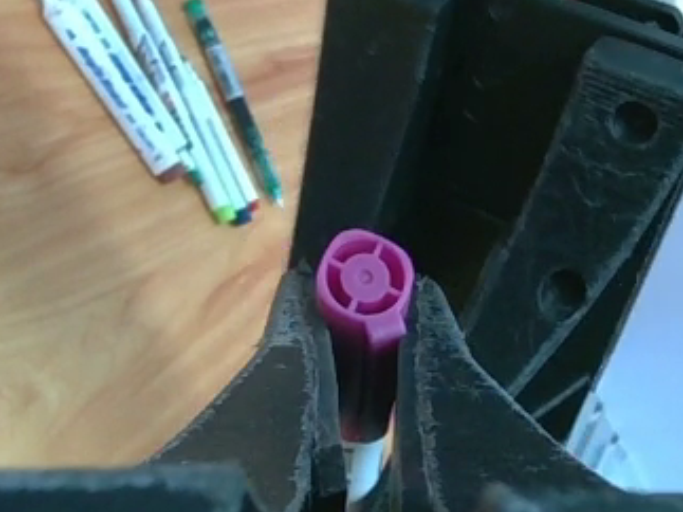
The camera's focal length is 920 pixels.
distance from the spot at (x=172, y=138) to the spot at (x=527, y=37) (centimeters) = 28.7
the spot at (x=220, y=218) z distance from camera (centimeters) = 44.6
the spot at (x=151, y=163) camera distance (centimeters) = 41.9
the spot at (x=288, y=458) camera distance (centimeters) = 8.0
